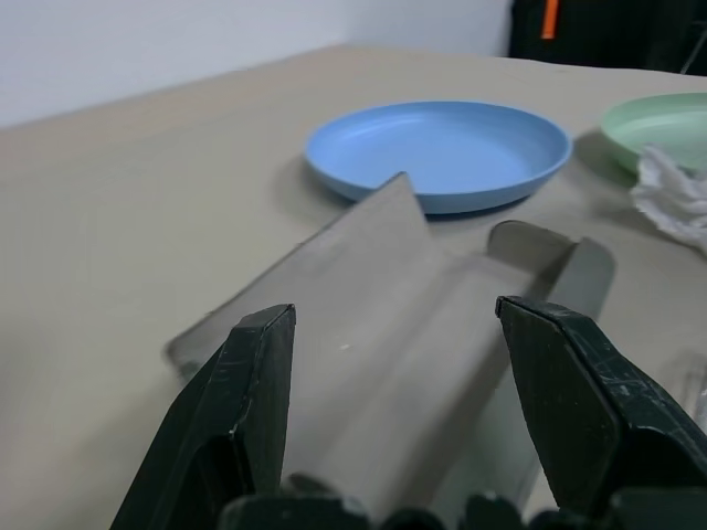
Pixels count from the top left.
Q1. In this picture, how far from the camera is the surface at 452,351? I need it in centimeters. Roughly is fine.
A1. Around 18 cm

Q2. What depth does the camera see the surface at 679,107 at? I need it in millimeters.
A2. Around 368 mm

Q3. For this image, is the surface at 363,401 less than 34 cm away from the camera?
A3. Yep

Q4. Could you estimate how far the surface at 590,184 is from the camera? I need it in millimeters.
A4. Around 302 mm

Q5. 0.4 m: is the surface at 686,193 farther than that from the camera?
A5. Nope

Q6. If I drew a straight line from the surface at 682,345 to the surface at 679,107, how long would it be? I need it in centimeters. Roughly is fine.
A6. Around 28 cm

